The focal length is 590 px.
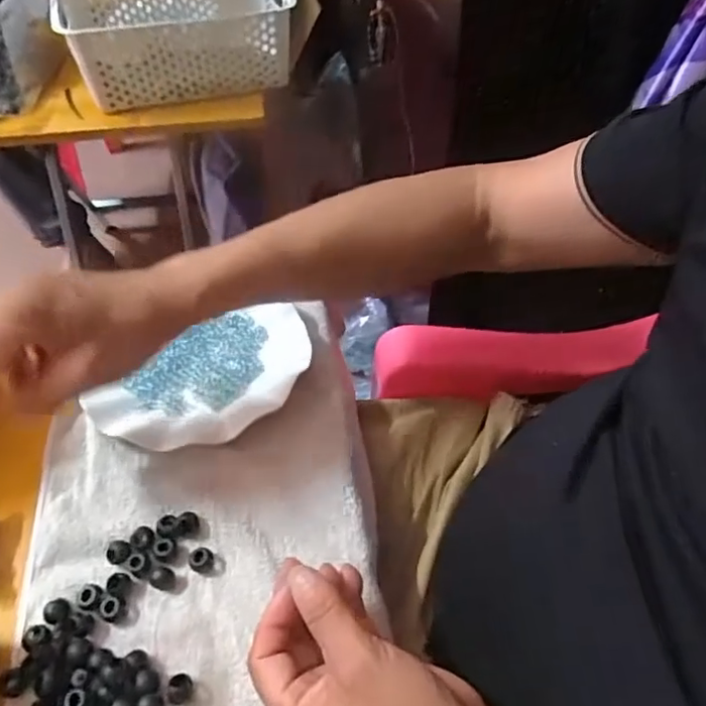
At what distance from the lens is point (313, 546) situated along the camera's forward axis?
402 millimetres

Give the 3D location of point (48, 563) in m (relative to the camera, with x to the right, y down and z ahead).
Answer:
(-0.201, 0.139, 0.395)

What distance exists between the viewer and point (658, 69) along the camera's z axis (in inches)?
21.84

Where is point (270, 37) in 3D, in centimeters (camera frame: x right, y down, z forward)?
(-10.9, -41.9, 77.3)

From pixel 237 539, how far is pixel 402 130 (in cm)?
76.0

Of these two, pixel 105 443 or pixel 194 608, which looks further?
pixel 105 443

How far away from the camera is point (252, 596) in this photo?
0.381m

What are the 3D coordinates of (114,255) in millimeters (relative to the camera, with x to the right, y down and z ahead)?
(-487, -200, 1202)

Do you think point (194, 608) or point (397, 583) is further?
point (397, 583)

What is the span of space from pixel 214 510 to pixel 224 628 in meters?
0.077

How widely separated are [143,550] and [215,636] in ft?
0.240

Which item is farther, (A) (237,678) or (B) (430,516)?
(B) (430,516)

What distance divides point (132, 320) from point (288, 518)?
17.3 centimetres

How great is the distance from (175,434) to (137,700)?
0.173 metres

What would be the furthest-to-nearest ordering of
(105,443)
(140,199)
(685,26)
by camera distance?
(140,199), (685,26), (105,443)

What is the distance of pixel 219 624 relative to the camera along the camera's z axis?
37.5 cm

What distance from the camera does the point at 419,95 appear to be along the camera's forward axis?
909 millimetres

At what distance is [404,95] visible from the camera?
90.1 centimetres

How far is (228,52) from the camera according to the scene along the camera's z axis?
2.564ft

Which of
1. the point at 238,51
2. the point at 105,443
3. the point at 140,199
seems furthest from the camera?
the point at 140,199

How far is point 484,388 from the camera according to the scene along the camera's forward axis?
1.744 feet

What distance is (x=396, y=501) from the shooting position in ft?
1.588

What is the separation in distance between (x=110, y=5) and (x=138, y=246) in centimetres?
47.1
